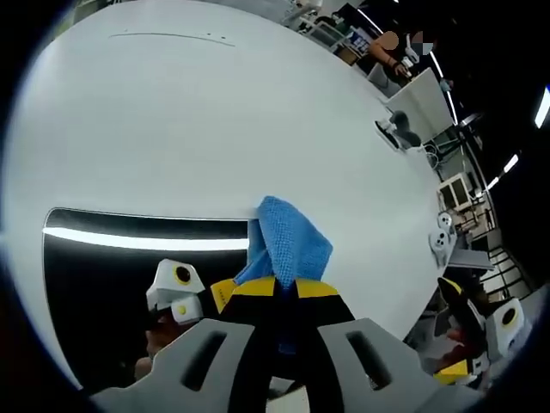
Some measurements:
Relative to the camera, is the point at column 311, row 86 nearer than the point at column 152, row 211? nope
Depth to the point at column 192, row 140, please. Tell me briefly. Close to 14.6 cm.
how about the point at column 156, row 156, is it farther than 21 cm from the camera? nope
